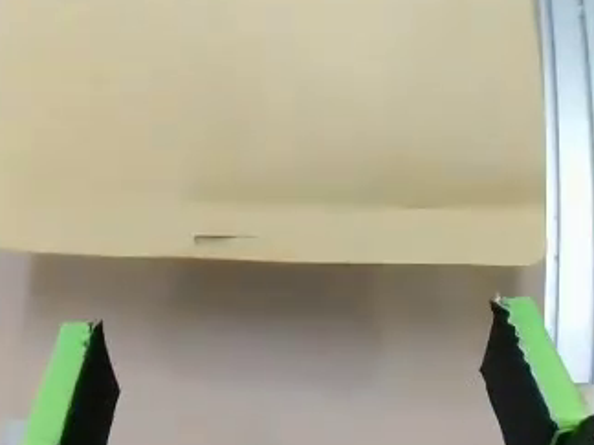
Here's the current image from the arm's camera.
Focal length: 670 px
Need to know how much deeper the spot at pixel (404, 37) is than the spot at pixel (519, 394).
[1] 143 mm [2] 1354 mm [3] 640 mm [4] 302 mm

1

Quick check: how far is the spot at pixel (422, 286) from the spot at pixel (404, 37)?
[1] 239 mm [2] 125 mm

2

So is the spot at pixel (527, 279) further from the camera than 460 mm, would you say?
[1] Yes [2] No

2

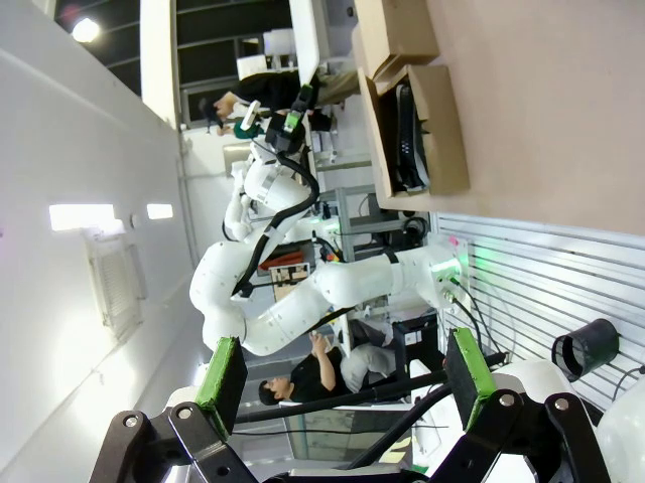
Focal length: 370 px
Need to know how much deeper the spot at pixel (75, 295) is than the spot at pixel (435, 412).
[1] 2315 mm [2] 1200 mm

2

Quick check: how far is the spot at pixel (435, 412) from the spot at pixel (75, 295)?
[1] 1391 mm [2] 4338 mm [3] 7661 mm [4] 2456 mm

4

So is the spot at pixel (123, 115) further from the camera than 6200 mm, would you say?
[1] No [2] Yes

1

